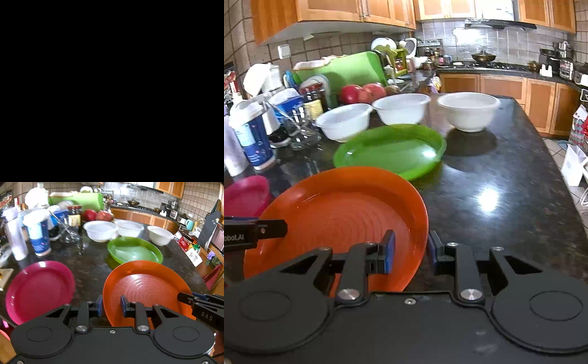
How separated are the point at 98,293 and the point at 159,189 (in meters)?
2.99

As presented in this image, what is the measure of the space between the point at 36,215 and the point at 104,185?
9.900 ft

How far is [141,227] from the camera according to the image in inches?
16.41

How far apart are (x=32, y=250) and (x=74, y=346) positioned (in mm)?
422

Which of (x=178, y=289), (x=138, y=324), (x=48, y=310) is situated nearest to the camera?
(x=138, y=324)

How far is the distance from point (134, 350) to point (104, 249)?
0.33 metres

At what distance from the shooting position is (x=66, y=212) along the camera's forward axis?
1.329 ft

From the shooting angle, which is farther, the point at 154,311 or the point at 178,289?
the point at 178,289

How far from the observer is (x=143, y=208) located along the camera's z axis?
2.32 meters

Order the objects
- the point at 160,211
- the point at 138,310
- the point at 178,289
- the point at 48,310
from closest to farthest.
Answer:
1. the point at 138,310
2. the point at 48,310
3. the point at 178,289
4. the point at 160,211

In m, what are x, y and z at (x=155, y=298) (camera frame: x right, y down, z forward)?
(0.082, 0.048, 0.184)

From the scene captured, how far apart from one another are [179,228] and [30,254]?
2.71m

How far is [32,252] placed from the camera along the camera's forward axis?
0.31 meters

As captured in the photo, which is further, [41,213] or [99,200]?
[99,200]

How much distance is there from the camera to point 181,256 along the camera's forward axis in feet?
1.31

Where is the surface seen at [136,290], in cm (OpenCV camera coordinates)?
(4.6, 3.2, 19.4)

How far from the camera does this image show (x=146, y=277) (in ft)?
0.72

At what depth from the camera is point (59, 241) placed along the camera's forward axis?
0.38 metres

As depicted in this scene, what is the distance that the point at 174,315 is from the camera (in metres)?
0.07

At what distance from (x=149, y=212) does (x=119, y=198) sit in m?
1.01

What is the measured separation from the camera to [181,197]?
5.942 ft

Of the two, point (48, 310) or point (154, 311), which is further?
point (48, 310)

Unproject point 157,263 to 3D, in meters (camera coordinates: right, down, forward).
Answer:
(0.101, -0.021, 0.219)
